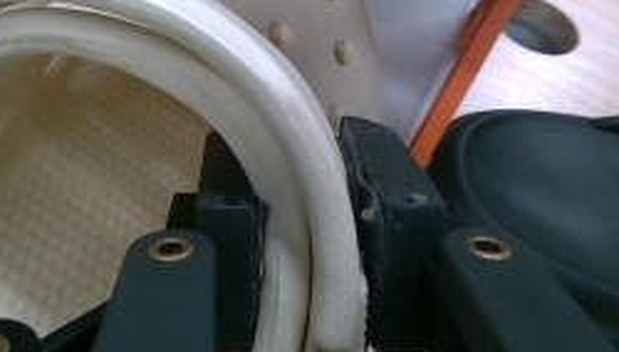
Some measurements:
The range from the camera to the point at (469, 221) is 21.0 centimeters.
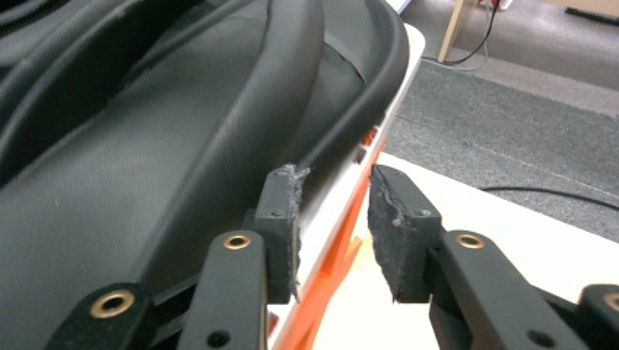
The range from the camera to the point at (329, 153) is 13.6 centimeters.
